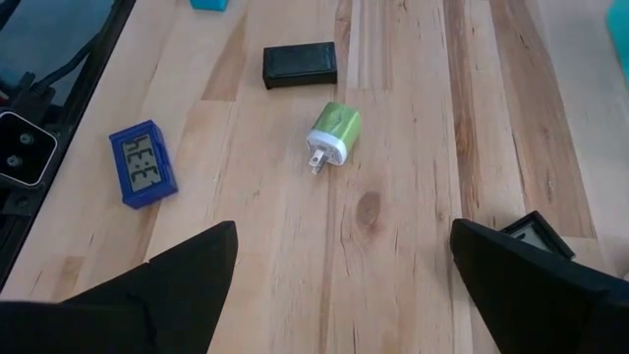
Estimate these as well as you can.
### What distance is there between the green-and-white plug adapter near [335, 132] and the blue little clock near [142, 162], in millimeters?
148 millimeters

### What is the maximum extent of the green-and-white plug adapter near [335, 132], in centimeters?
5.3 centimeters

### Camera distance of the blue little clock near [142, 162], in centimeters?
24.0 centimeters

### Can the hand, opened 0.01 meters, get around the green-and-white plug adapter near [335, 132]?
Nope

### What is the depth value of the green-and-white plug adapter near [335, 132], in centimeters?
22.2 centimeters

